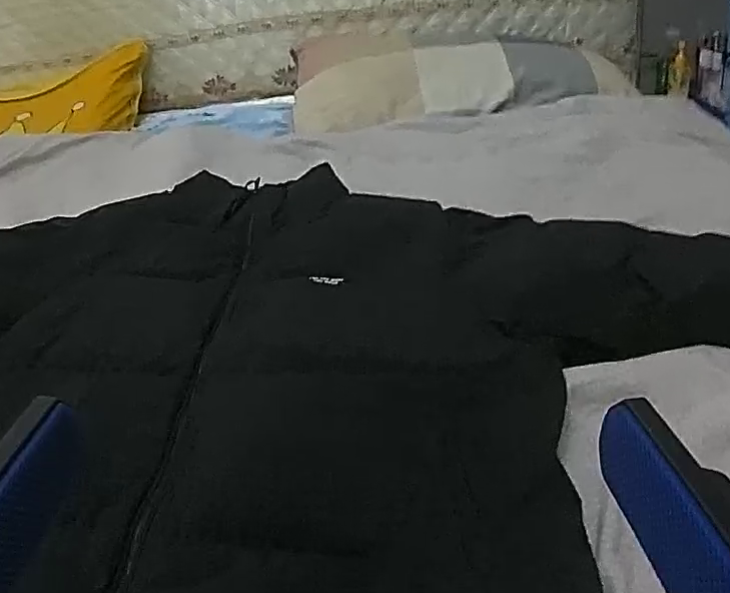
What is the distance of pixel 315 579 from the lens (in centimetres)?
33.1

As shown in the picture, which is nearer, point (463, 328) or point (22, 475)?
point (22, 475)

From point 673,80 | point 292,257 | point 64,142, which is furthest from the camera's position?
point 673,80

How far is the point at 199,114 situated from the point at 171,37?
225 millimetres

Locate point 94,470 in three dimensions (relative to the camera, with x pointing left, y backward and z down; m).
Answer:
(0.191, -0.401, 0.129)

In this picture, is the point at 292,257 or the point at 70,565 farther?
the point at 292,257

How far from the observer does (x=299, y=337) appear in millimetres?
520

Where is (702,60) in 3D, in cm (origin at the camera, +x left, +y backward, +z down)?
(-81.6, -123.7, -53.7)

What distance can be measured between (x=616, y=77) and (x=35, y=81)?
1.270 metres

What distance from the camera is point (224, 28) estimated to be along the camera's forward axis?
1.240m

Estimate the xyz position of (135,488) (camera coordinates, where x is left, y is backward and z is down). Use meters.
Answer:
(0.153, -0.386, 0.134)

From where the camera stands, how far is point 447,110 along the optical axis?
3.317ft

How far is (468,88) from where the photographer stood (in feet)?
3.378

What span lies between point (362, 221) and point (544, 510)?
394mm

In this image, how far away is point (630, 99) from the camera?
0.970 meters

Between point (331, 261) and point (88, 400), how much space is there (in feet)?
0.926

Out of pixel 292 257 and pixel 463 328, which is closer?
pixel 463 328

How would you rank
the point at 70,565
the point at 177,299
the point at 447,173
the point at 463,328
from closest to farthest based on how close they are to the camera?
1. the point at 70,565
2. the point at 463,328
3. the point at 177,299
4. the point at 447,173

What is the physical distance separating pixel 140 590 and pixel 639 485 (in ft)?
1.031

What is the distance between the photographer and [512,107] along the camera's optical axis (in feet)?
3.290

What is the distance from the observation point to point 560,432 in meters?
0.414

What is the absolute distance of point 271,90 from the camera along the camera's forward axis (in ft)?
4.304

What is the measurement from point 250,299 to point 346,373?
0.158 meters
